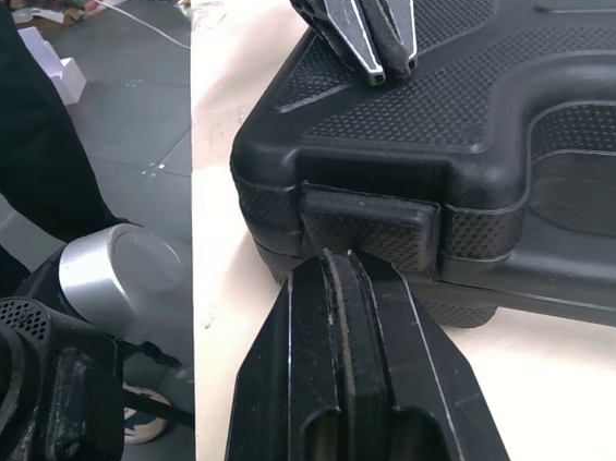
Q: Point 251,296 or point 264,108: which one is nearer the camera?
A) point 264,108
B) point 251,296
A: A
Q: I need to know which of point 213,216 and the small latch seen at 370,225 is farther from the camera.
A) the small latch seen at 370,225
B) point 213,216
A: B
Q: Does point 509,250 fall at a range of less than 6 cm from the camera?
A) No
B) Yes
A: A
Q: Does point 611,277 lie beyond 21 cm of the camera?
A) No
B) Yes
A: A
